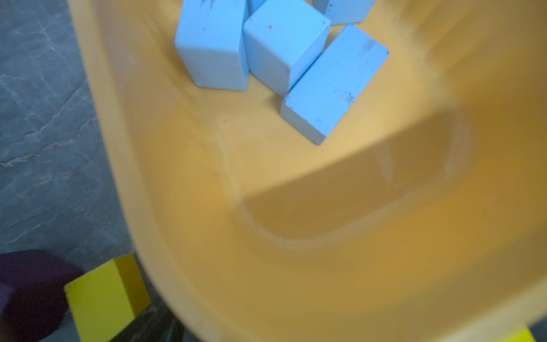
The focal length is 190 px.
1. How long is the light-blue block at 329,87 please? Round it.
6 cm.
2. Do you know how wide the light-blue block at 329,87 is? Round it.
3 cm.
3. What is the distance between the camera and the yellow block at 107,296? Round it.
9 cm.
